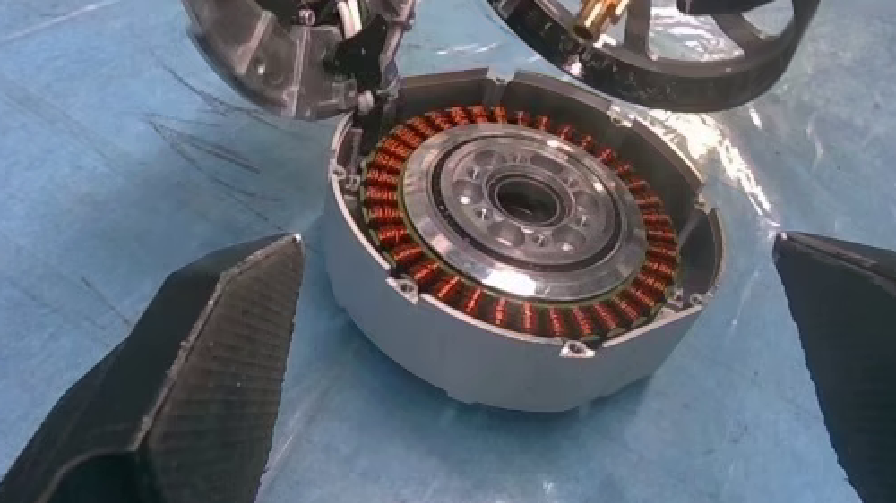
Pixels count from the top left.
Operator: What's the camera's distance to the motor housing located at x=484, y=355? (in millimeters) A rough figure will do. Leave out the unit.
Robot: 128
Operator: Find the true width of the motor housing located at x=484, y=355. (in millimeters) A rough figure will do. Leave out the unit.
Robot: 85
